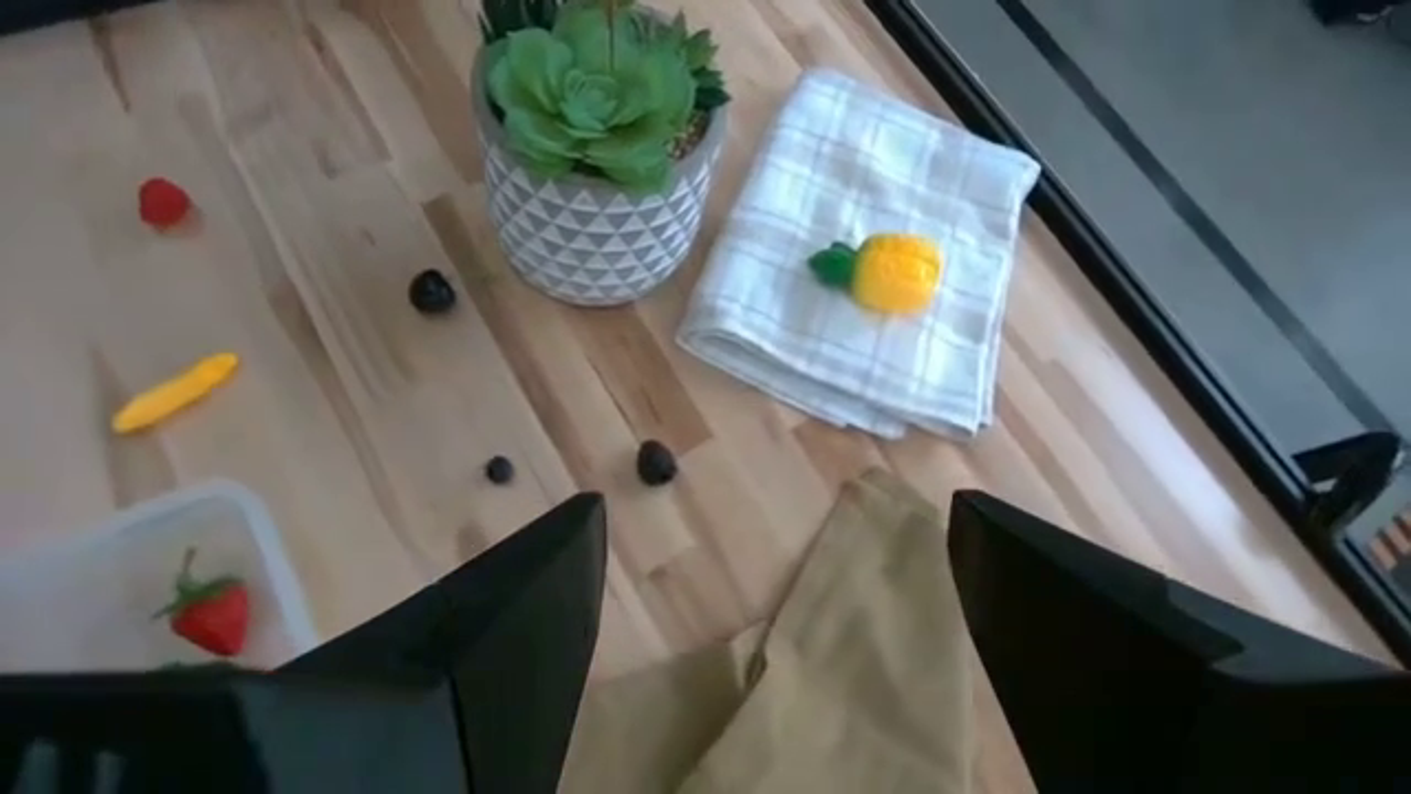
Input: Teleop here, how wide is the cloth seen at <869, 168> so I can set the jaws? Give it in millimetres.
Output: 197
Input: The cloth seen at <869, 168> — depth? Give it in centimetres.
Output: 51.1
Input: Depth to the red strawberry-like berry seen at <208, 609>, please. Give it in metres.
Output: 0.333
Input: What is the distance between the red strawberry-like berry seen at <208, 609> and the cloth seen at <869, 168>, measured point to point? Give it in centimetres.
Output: 47.1
